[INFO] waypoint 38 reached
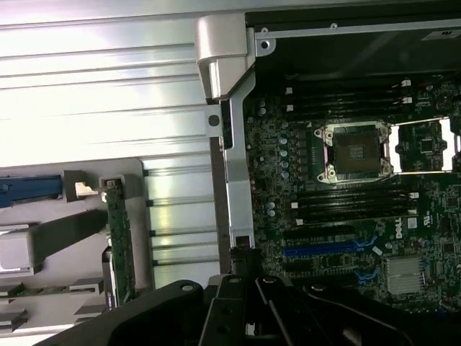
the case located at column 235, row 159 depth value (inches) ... 8.6
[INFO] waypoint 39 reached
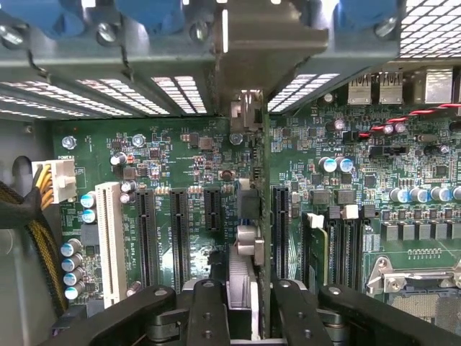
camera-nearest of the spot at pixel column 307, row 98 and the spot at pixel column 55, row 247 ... spot at pixel column 307, row 98
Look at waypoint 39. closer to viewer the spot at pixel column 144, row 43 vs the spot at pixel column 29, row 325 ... spot at pixel column 144, row 43
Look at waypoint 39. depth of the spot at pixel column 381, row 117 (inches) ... 6.9
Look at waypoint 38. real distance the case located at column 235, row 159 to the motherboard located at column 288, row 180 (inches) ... 6.1
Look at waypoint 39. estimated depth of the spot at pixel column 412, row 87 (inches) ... 6.1
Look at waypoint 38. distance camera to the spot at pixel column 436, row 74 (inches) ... 13.9
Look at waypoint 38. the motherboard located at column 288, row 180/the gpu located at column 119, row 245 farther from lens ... motherboard
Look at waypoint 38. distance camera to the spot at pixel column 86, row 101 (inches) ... 14.4
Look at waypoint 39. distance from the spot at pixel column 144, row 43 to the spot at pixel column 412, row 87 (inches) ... 6.0
